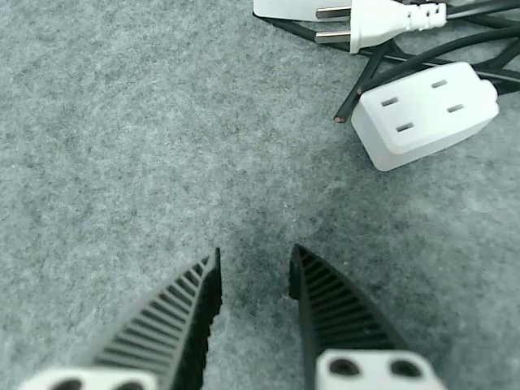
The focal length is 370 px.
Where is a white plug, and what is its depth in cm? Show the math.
Pixel: (410, 118)
Edge pixels: (360, 137), (492, 85)
Size in the image = √((492 − 360)² + (137 − 85)²) = 142 px
Real size ≈ 5.4 cm
Distance = focal length × real size / size in the image = 370 × 5.4 / 142 = 14.1 cm
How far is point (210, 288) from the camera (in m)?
0.111
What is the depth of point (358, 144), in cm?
16.4
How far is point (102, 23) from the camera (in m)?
0.202
